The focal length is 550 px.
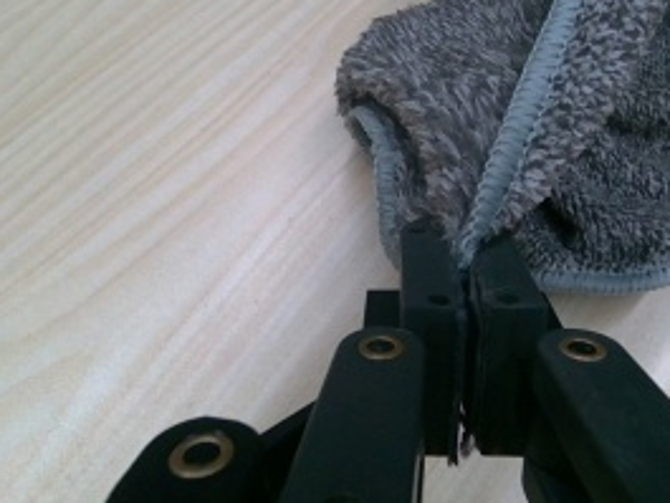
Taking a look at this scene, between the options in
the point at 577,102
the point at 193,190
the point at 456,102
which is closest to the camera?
the point at 577,102

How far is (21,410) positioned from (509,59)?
0.17 m

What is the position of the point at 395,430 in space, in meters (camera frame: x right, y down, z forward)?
(0.007, 0.019, 0.059)

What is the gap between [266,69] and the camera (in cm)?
20.8

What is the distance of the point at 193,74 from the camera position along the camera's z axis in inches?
8.25

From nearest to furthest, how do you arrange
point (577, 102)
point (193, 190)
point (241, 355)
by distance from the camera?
point (577, 102) < point (241, 355) < point (193, 190)

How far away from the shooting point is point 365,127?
0.16m

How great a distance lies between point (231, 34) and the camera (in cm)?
21.8

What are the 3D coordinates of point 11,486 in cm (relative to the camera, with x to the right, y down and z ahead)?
(-7.9, 5.8, 14.8)

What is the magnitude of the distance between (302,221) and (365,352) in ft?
0.35

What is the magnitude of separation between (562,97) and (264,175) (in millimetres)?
111

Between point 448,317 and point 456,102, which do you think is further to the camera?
point 456,102

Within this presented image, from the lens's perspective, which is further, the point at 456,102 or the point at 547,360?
the point at 456,102

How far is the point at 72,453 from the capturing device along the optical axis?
15.0 cm

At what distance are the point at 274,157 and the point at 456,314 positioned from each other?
0.12 metres

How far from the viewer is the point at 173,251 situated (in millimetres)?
175

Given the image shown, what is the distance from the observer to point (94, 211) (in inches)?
7.26

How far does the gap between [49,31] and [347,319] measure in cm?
17.0

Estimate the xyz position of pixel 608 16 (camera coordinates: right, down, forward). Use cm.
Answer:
(5.1, -4.4, 9.5)

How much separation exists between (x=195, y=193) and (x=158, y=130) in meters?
0.03

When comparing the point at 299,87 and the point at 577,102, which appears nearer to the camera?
the point at 577,102

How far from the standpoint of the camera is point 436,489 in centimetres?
13.6

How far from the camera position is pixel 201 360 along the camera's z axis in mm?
158
